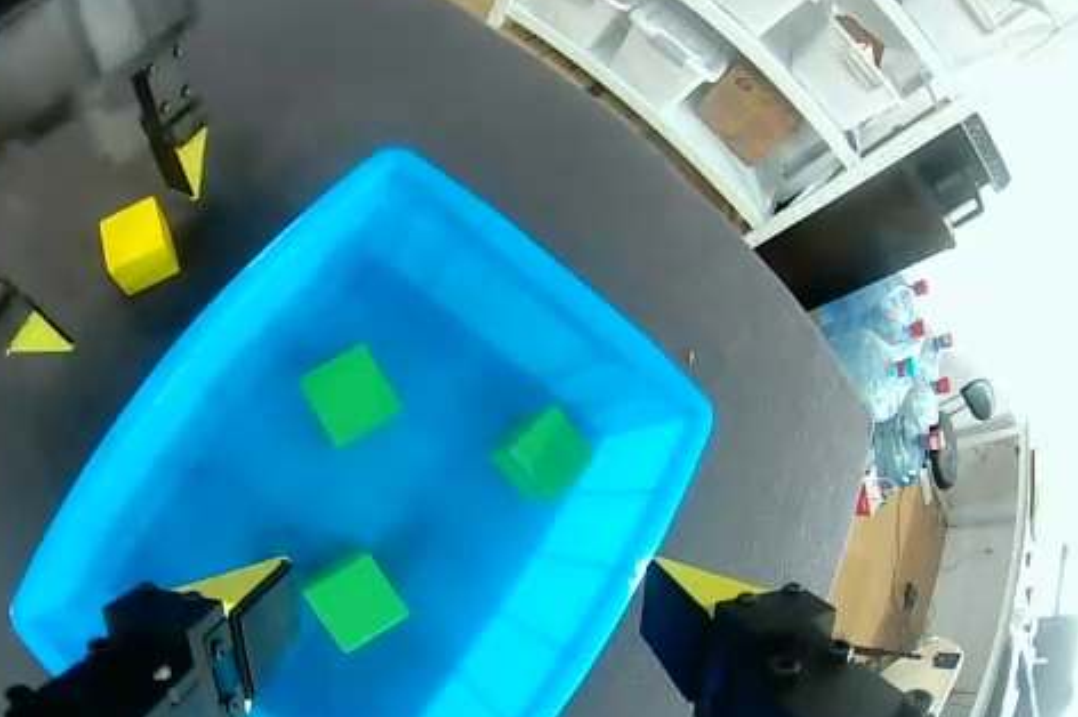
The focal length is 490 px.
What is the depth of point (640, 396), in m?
0.19
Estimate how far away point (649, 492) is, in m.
0.17
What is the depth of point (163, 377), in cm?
11.9
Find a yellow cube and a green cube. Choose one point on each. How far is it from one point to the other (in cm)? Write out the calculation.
Yellow cube: pixel (140, 254), depth ≈ 16.2 cm
Green cube: pixel (352, 400), depth ≈ 17.3 cm
Difference in the image plane ≈ 11.9 cm
Depth difference = 17.3 − 16.2 = 1.1 cm
Distance = √(difference in the image plane² + depth difference²) = √(11.9² + 1.1²) = 12.0 cm
